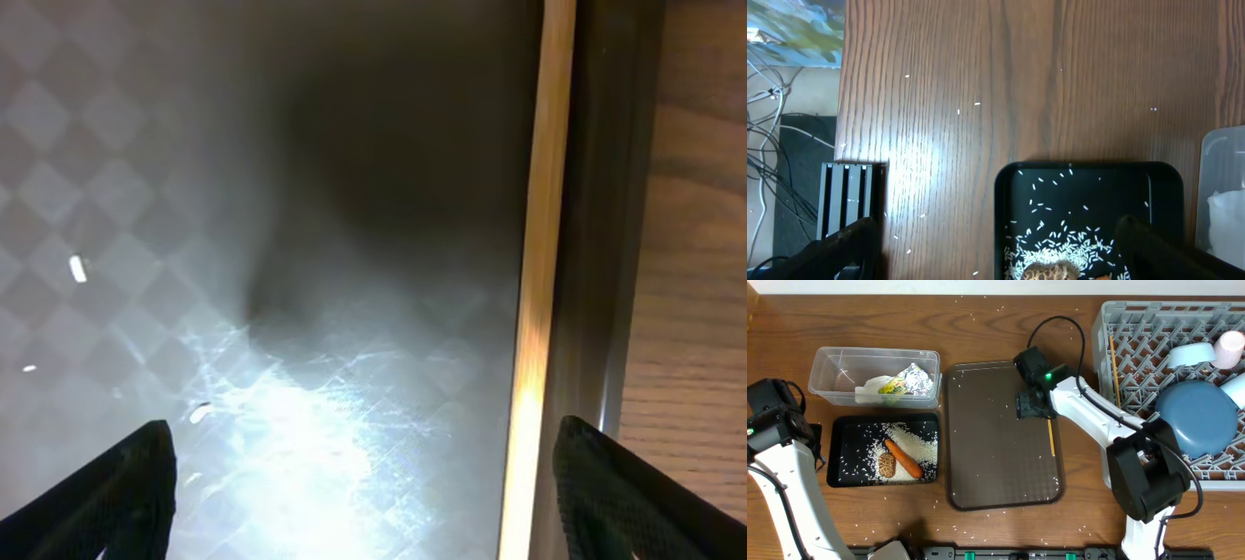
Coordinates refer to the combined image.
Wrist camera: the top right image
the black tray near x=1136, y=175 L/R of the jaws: Right
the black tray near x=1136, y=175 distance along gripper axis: 6.6 inches
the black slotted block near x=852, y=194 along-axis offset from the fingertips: 6.1 inches
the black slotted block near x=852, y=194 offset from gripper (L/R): Left 6.4 inches
